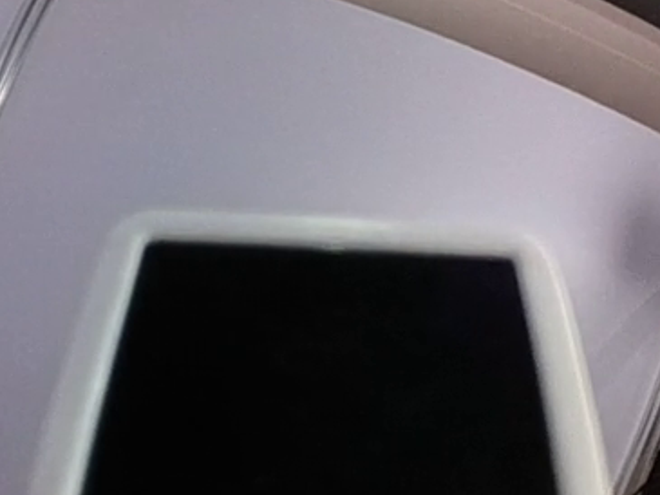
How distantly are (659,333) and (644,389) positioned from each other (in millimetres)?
80

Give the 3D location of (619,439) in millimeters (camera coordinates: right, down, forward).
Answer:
(400, 259, 757)

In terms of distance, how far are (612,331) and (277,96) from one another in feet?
1.80

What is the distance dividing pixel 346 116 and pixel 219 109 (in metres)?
0.17

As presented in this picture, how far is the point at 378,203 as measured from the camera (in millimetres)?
788

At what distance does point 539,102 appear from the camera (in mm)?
806

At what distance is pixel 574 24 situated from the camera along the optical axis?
2273 millimetres

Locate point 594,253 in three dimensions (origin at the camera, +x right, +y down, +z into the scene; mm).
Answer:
(357, 6, 784)

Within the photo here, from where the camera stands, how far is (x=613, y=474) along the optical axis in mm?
751

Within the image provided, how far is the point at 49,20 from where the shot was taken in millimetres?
812

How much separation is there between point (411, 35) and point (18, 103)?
56.5 centimetres

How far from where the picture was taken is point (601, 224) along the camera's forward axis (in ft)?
2.59

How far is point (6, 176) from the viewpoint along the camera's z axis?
78.7cm

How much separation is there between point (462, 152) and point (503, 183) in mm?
68

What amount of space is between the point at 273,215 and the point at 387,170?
0.16 metres

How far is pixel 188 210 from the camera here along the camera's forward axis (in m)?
0.78

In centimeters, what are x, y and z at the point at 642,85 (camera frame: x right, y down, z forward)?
(129.5, -67.7, 228.4)

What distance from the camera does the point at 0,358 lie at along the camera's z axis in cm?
75.9
